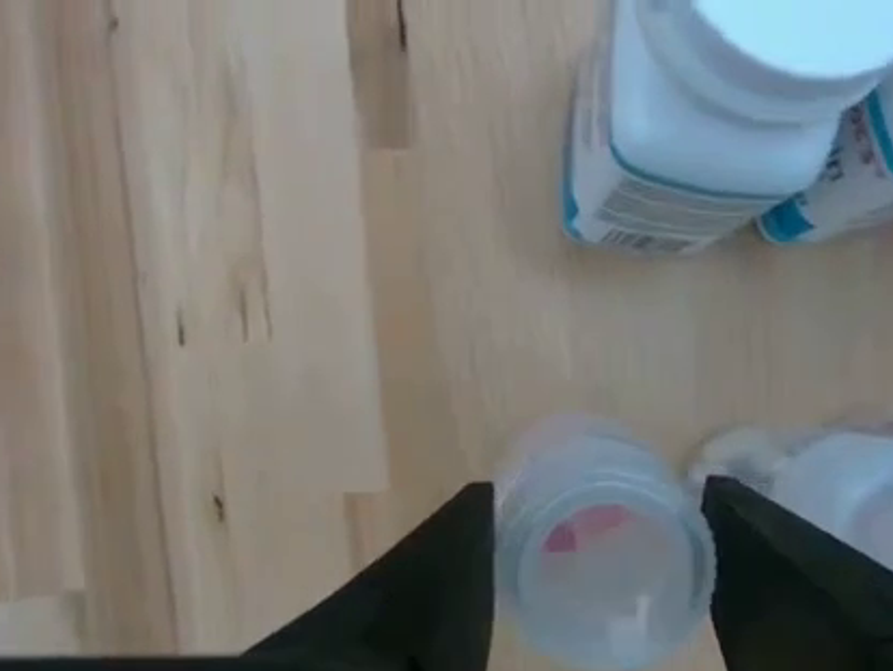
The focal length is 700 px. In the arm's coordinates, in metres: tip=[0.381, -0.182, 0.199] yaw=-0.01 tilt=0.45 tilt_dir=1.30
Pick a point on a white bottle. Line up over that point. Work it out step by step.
White bottle: pixel (719, 78)
Where the gripper would land: (589, 511)
Error right in the picture ≈ 0.013 m
Error up in the picture ≈ 0.060 m
Picture right, in the arm's axes = (cos(yaw), sin(yaw)) = (cos(-0.01), sin(-0.01)) = (1.000, -0.010)
Picture up, in the arm's axes = (-sin(yaw), cos(yaw)) = (0.010, 1.000)
Move = error right · picture right + error up · picture up = 0.013 · (1.000, -0.010) + 0.060 · (0.010, 1.000) = (0.014, 0.060) m
New position = tip + move = (0.381, -0.182) + (0.014, 0.060) = (0.395, -0.122) m
Distance to move = √(0.014² + 0.060²) = 0.062 m
Lined up already (within 0.02 m)? 0.062 ≥ 0.02, so no
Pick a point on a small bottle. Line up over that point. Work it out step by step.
Small bottle: pixel (872, 486)
Where the gripper would land: (589, 511)
Error right in the picture ≈ 0.047 m
Error up in the picture ≈ 0.004 m
Picture right, in the arm's axes = (cos(yaw), sin(yaw)) = (cos(-0.01), sin(-0.01)) = (1.000, -0.010)
Picture up, in the arm's axes = (-sin(yaw), cos(yaw)) = (0.010, 1.000)
Move = error right · picture right + error up · picture up = 0.047 · (1.000, -0.010) + 0.004 · (0.010, 1.000) = (0.047, 0.004) m
New position = tip + move = (0.381, -0.182) + (0.047, 0.004) = (0.428, -0.178) m
Distance to move = √(0.047² + 0.004²) = 0.047 m
Lined up already (within 0.02 m)? 0.047 ≥ 0.02, so no
